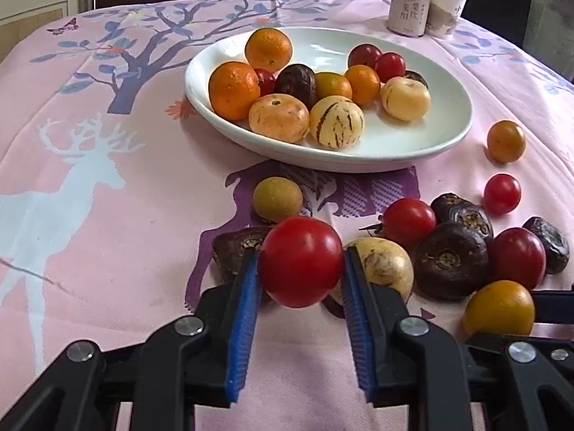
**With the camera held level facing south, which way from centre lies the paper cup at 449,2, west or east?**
West.

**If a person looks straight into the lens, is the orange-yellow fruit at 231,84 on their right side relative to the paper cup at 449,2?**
Yes.

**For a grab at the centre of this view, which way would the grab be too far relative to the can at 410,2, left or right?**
Left.

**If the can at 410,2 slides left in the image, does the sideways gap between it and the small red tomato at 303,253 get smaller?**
Yes.

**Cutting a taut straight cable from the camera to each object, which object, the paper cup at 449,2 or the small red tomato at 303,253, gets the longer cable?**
The paper cup.

